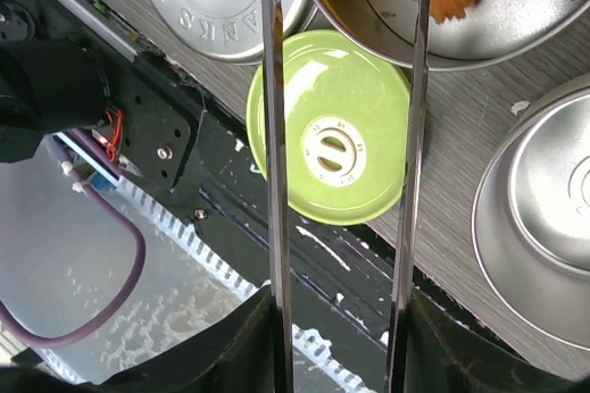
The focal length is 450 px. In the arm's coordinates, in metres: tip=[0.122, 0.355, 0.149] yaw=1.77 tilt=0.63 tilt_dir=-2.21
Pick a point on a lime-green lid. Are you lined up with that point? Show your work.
Lime-green lid: pixel (347, 98)
Spot straight below the gripper: (445, 187)
Error right in the image ≈ -0.057 m
Error up in the image ≈ 0.049 m
Image right, in the arm's axes = (cos(yaw), sin(yaw)) = (cos(1.77), sin(1.77)) = (-0.198, 0.980)
Image up, in the arm's axes = (-sin(yaw), cos(yaw)) = (-0.980, -0.198)
Move = error right × image right + error up × image up = -0.057 × (-0.198, 0.980) + 0.049 × (-0.980, -0.198) = (-0.037, -0.066) m
Goal = tip + move = (0.122, 0.355) + (-0.037, -0.066) = (0.085, 0.289) m
Length of the move = √((-0.037)² + (-0.066)²) = 0.076 m
Lined up (within 0.02 m)? 0.076 ≥ 0.02, so no
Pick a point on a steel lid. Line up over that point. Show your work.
Steel lid: pixel (208, 3)
Spot straight below the gripper: (445, 187)
Error right in the image ≈ -0.146 m
Error up in the image ≈ 0.100 m
Image right, in the arm's axes = (cos(yaw), sin(yaw)) = (cos(1.77), sin(1.77)) = (-0.198, 0.980)
Image up, in the arm's axes = (-sin(yaw), cos(yaw)) = (-0.980, -0.198)
Move = error right × image right + error up × image up = -0.146 × (-0.198, 0.980) + 0.100 × (-0.980, -0.198) = (-0.069, -0.163) m
Goal = tip + move = (0.122, 0.355) + (-0.069, -0.163) = (0.053, 0.192) m
Length of the move = √((-0.069)² + (-0.163)²) = 0.177 m
Lined up already (within 0.02 m)? 0.177 ≥ 0.02, so no
